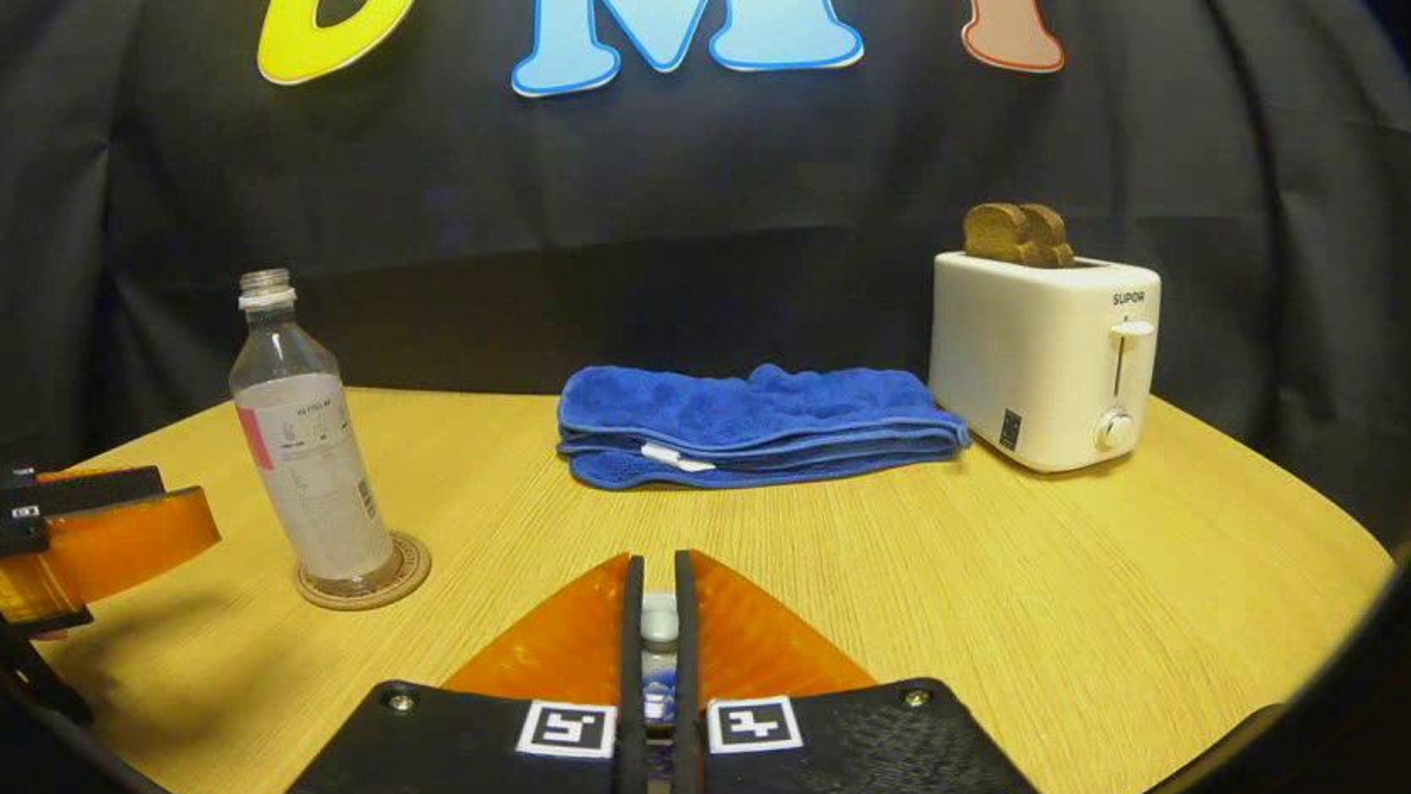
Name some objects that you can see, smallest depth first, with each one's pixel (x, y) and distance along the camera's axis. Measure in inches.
1. clear plastic bottle: [286, 388]; 8.4 in
2. white toaster: [1053, 368]; 11.8 in
3. blue towel: [621, 427]; 16.9 in

